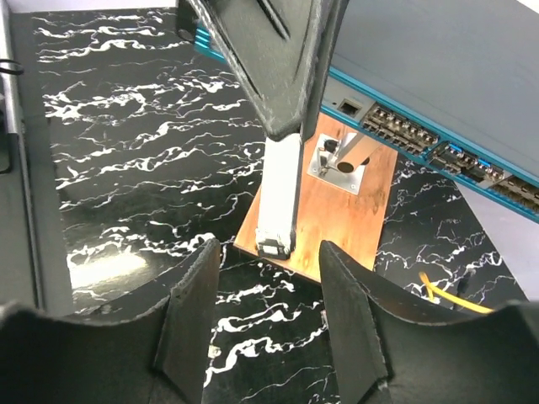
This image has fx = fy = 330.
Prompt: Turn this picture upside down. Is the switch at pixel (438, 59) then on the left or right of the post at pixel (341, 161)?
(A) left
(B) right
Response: A

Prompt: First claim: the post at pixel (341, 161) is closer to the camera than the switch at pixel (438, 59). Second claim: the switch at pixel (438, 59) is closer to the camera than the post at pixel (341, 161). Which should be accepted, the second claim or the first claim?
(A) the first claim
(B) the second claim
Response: B

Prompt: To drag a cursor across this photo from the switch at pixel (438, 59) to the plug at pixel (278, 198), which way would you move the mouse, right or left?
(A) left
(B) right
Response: A

